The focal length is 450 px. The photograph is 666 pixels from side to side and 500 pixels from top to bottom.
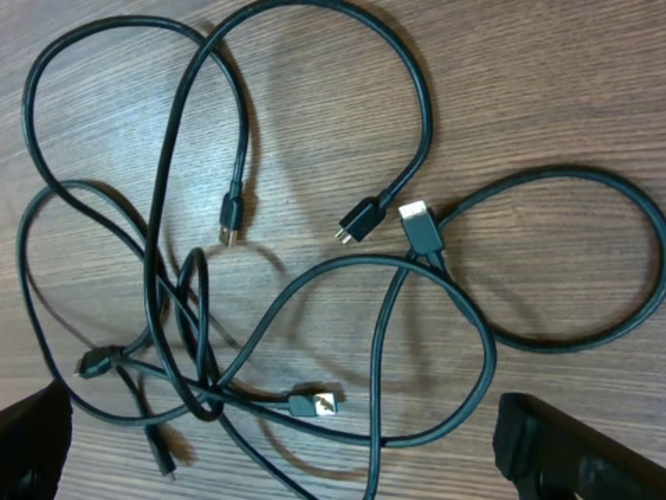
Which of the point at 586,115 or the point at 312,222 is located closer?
the point at 586,115

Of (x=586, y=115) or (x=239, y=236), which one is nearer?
(x=586, y=115)

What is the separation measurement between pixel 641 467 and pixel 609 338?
0.557 feet

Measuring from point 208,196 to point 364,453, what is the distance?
0.599 feet

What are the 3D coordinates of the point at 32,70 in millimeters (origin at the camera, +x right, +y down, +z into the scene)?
(-217, -130, 303)

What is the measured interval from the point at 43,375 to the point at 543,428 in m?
0.408

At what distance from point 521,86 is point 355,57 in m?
0.080

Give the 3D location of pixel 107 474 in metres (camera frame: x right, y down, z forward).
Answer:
(-0.189, 0.188, 0.359)

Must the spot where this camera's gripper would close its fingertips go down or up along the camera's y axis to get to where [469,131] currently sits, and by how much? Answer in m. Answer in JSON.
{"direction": "up", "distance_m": 0.091}

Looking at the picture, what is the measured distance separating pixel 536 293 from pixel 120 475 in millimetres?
343

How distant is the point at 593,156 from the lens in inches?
8.14

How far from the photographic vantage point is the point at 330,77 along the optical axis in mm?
238

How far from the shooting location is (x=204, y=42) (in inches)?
9.76

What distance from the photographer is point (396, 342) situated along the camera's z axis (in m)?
0.253

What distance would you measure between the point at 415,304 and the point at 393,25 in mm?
142

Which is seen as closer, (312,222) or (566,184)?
(566,184)

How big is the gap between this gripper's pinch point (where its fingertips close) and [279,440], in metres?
0.218

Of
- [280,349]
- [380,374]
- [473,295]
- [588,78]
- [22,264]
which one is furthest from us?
[22,264]

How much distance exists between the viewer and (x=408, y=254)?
0.780 feet

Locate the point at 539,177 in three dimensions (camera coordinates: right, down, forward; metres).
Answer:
(0.093, -0.033, 0.213)

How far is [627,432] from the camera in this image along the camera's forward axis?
0.730 feet

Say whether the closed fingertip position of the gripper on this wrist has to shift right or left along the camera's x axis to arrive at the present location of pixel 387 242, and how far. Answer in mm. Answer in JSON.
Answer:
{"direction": "right", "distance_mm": 38}

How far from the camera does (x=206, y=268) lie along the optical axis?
28.3 centimetres

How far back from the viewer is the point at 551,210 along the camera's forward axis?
21.6 centimetres

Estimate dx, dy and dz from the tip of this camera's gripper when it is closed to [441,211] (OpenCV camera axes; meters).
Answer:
(0.063, -0.054, 0.138)

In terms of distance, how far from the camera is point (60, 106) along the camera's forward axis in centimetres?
30.5

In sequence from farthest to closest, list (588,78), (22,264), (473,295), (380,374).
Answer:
(22,264) → (380,374) → (473,295) → (588,78)
